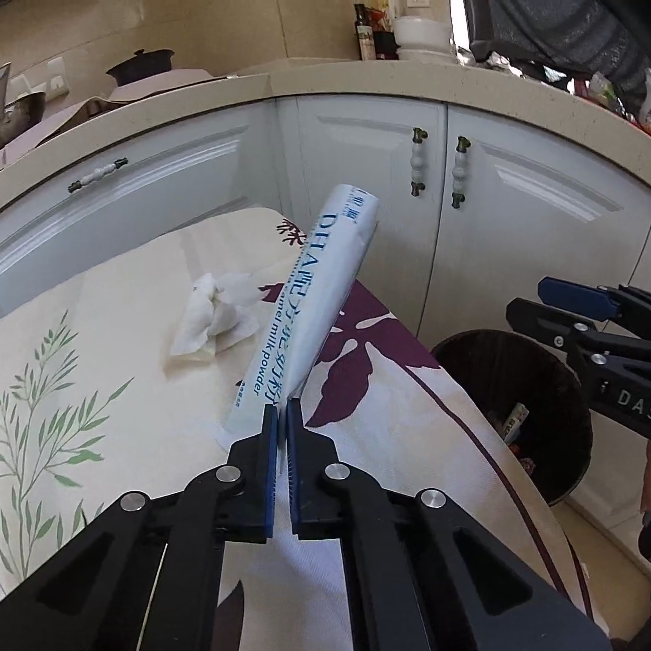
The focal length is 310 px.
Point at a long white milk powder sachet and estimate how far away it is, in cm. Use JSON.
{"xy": [317, 296], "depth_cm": 11.9}
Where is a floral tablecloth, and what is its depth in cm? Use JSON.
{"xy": [76, 326], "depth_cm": 23.1}
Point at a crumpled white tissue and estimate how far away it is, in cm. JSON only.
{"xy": [216, 316], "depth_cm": 17.5}
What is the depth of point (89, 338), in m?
0.216
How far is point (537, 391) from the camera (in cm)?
34.6
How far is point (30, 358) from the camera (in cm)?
21.2
